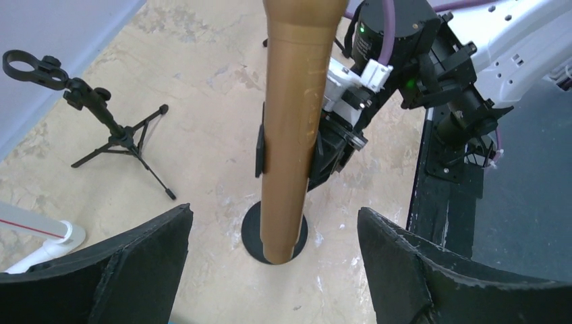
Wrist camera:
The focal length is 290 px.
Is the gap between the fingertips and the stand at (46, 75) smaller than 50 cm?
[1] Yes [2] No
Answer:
1
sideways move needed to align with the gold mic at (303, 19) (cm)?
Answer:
1.4 cm to the right
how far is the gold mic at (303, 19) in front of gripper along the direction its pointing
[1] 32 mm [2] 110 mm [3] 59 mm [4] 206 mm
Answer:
3
